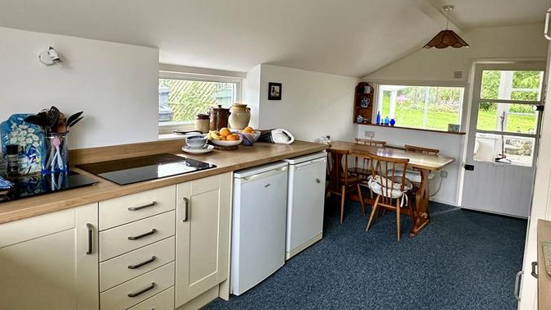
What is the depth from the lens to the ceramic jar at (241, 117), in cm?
295.3
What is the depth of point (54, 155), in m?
1.723
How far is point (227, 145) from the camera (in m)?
2.578
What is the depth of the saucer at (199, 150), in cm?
234.2
